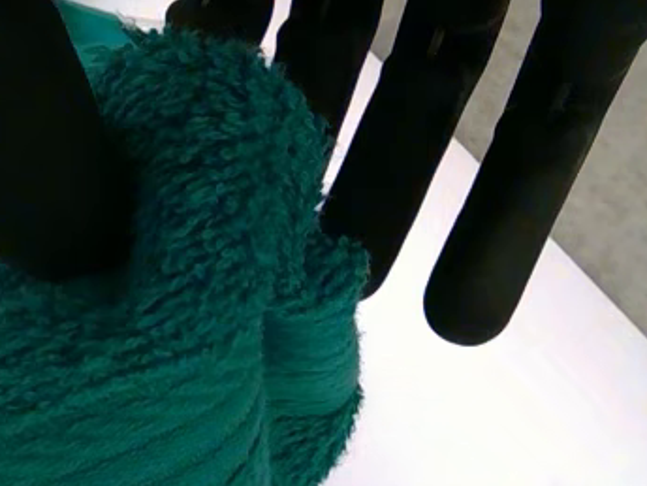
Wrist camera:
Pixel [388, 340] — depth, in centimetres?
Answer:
40 centimetres.
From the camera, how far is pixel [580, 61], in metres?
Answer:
0.14 metres.
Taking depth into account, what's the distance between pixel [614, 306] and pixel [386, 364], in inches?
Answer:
13 inches.
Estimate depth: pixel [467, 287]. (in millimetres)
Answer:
148 millimetres.
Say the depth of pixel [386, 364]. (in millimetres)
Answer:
386 millimetres.
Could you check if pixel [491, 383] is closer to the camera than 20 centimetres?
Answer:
No.
